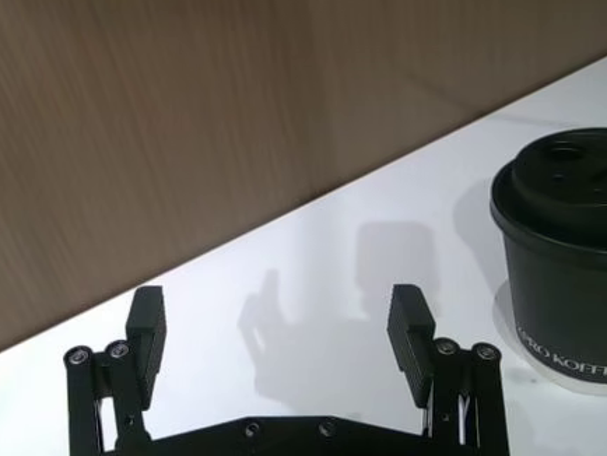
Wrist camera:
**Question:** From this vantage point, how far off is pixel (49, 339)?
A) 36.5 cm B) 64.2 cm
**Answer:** A) 36.5 cm

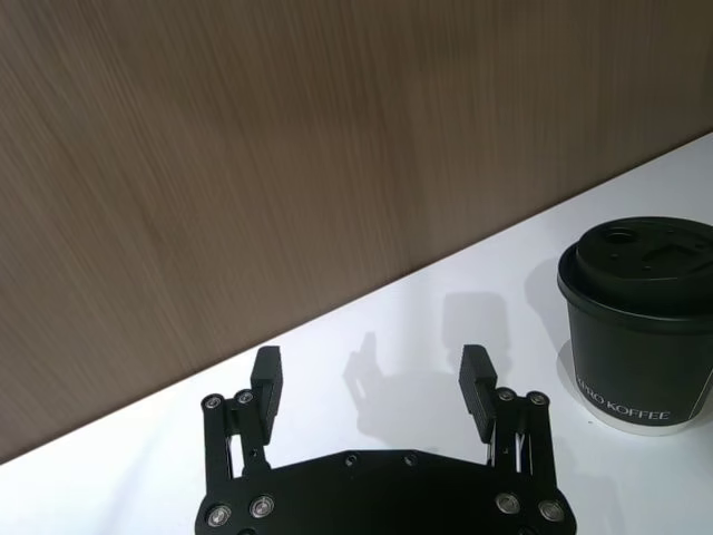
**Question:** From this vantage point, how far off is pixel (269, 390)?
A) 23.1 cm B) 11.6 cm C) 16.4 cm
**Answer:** C) 16.4 cm

